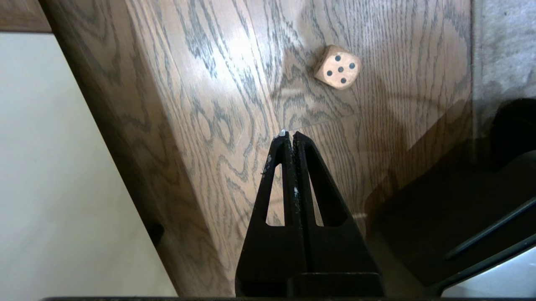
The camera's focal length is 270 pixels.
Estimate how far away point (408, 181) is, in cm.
47.4
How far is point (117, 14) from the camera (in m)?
0.385
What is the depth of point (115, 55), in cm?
40.8
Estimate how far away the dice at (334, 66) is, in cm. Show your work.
Real size ≈ 5.3 cm
Opposite edges: (321, 59), (356, 77)
Size in the image = √((356 − 321)² + (77 − 59)²) = 39 px
Distance from the camera = focal length × real size ÷ size in the image = 270 × 5.3 ÷ 39 = 36.7 cm
